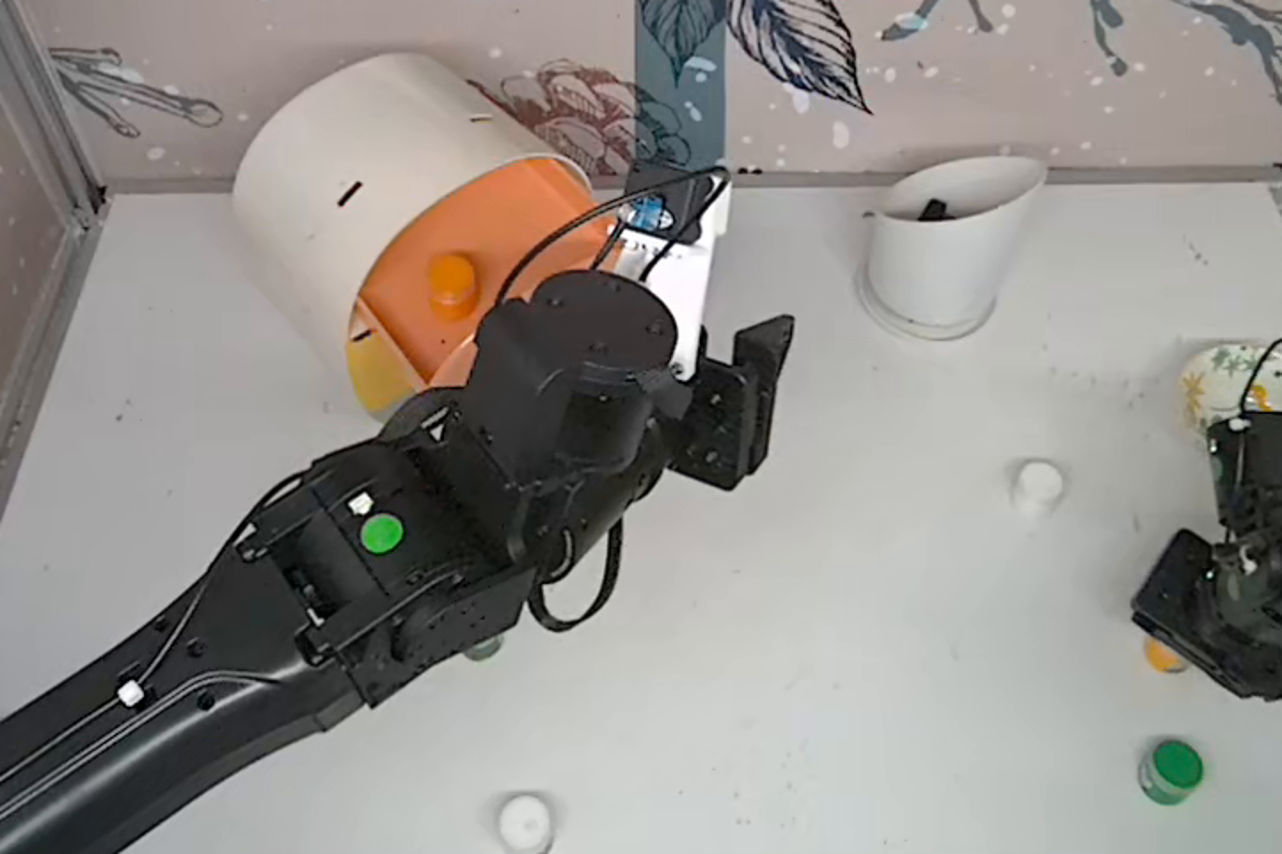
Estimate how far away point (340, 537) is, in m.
0.465
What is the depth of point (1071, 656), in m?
0.924
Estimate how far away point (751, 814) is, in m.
0.857
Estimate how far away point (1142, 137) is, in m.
1.238
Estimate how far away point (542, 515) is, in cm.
49.9
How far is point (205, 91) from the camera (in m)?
1.191
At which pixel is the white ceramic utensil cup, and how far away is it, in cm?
(936, 242), 106.2 cm
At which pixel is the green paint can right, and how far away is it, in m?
(1172, 769), 0.841 m
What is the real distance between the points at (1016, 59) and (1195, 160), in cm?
22.1
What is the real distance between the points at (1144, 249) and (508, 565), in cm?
86.5
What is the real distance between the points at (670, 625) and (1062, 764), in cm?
28.2
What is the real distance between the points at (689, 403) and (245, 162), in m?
0.506
